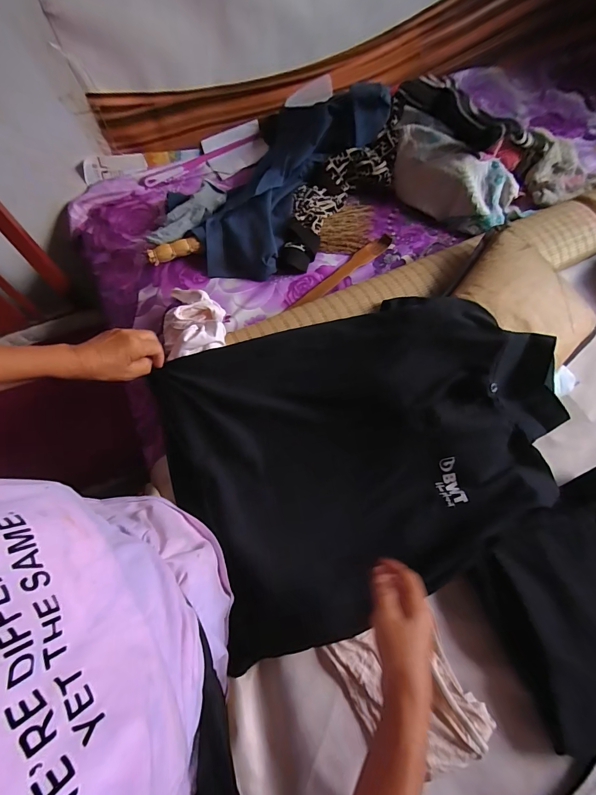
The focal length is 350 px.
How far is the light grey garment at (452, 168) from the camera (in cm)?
75.6
